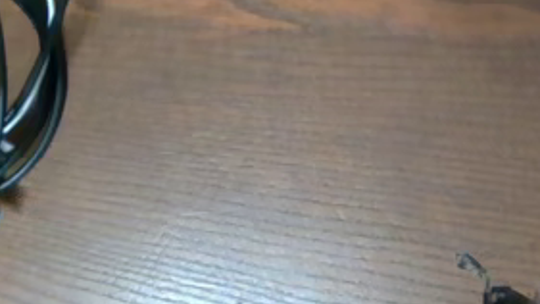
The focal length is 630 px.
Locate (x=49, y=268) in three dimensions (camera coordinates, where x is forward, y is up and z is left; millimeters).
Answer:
(313, -60, 114)

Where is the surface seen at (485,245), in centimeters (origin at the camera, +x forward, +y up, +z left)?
(27.3, -3.8, -8.8)

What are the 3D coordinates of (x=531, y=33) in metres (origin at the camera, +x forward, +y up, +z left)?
(0.270, 0.049, -0.106)

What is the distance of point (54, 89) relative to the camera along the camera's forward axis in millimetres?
307

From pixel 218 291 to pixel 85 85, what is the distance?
0.122 m

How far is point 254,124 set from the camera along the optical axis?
0.292 metres

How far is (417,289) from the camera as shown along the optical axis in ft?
0.913

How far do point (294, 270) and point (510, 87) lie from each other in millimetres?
120

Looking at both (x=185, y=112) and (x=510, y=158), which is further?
(x=185, y=112)

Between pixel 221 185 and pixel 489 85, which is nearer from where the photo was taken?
pixel 489 85

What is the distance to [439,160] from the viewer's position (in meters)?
0.277

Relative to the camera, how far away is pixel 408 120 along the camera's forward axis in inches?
11.00

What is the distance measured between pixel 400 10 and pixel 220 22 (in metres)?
0.082

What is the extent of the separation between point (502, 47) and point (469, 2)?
2.3 centimetres

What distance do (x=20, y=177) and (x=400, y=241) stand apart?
18.9 centimetres

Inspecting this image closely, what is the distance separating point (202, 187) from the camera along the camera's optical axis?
0.297 metres

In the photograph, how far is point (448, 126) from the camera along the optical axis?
27.6 centimetres

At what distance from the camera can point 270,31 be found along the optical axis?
29.1cm

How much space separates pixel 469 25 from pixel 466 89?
0.088 feet

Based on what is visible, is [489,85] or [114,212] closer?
[489,85]

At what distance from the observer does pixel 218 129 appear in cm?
29.5
